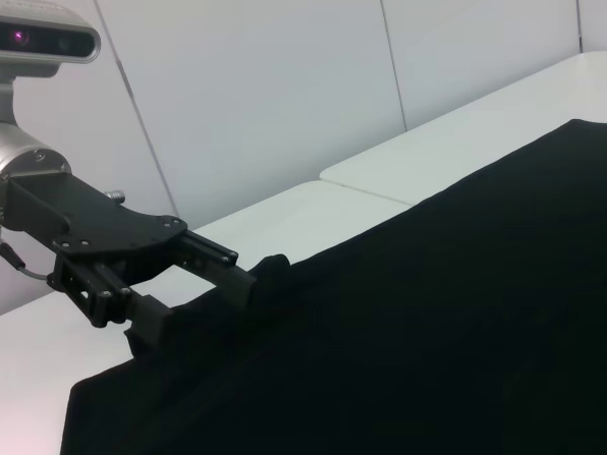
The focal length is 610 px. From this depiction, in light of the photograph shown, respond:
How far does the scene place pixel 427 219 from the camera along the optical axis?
63.7 cm

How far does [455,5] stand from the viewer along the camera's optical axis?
0.973m

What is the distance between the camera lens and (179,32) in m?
0.767

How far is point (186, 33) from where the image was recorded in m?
0.772

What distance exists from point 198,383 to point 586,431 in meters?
0.269

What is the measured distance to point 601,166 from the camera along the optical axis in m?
0.645

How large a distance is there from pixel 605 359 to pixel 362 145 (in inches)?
24.54

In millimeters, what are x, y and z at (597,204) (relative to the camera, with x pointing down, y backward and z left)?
(-22, -571, -272)

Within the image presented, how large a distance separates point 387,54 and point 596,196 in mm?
452

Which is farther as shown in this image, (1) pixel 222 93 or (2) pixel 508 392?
(1) pixel 222 93

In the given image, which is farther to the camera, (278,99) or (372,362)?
(278,99)

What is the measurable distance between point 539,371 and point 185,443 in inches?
9.14

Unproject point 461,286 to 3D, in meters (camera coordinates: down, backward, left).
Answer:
(0.048, -0.501, -0.129)

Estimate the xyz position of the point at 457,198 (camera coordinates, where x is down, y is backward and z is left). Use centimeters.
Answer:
(-3.1, -66.3, -16.6)

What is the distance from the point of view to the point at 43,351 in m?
0.598

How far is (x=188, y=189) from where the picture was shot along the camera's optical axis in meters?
0.825

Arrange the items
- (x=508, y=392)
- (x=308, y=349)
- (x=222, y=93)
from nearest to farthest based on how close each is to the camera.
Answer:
(x=508, y=392)
(x=308, y=349)
(x=222, y=93)

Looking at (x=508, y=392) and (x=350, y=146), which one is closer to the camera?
(x=508, y=392)

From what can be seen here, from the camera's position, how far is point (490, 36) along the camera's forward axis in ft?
3.353

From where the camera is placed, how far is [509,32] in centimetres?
103.8

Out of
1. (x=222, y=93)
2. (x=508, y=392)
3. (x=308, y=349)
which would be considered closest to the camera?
(x=508, y=392)

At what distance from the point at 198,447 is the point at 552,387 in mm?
225

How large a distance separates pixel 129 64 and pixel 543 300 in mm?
543
